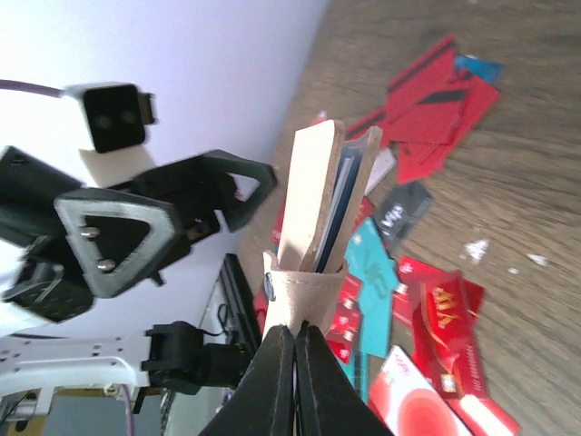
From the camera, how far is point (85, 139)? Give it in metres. Close to 0.229m.
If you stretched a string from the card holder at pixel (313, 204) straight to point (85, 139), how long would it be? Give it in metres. My estimate is 0.202m.
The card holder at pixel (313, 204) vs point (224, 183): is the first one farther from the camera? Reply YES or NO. NO
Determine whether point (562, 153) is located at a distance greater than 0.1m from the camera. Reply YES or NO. YES
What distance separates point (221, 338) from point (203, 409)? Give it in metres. It's about 0.146m.
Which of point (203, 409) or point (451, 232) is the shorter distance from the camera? Point (451, 232), it seems.
